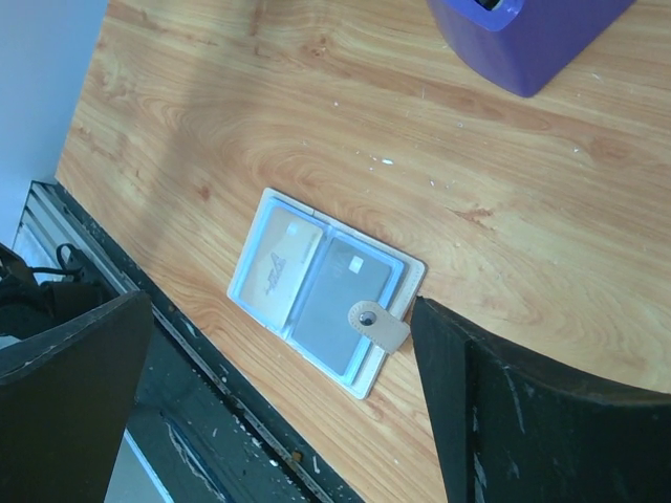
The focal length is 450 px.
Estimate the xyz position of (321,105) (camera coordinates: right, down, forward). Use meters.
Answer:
(-0.012, -0.118, 0.361)

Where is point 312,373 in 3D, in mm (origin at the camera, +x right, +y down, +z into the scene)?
(-18, 93, 342)

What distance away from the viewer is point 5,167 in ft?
2.11

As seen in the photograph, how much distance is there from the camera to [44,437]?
83 millimetres

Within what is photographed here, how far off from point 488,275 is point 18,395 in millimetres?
250

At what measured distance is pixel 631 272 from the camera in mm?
238

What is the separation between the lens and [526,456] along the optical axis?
7.6 centimetres

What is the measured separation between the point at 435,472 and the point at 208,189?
310 millimetres

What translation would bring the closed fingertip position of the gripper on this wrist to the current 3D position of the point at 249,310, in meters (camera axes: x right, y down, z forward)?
(-0.055, 0.033, 0.226)

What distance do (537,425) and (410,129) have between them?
26.6 cm

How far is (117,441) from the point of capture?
0.12 m

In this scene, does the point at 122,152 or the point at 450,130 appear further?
the point at 122,152

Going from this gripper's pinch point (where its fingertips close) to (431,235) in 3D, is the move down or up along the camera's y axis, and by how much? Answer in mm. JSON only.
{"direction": "up", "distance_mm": 28}

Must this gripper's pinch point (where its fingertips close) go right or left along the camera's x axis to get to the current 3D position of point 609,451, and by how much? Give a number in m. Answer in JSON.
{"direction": "right", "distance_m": 0.052}

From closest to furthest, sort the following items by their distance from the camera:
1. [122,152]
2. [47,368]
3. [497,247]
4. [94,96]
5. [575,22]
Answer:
[47,368] → [575,22] → [497,247] → [122,152] → [94,96]

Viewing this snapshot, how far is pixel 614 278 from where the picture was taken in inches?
9.50

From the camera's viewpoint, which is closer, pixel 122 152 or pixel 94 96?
pixel 122 152

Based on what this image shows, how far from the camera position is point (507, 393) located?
8.2 cm

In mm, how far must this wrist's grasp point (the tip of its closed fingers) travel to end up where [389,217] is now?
183

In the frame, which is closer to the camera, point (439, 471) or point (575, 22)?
point (575, 22)

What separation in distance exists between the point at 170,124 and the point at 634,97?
16.28 inches

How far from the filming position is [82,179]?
0.59 meters

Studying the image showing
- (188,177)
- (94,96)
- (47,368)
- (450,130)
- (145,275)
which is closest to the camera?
(47,368)

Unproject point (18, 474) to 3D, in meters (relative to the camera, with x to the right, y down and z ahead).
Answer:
(-0.056, 0.040, 0.075)

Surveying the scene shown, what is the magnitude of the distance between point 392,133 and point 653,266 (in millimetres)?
172

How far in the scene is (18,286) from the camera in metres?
0.40
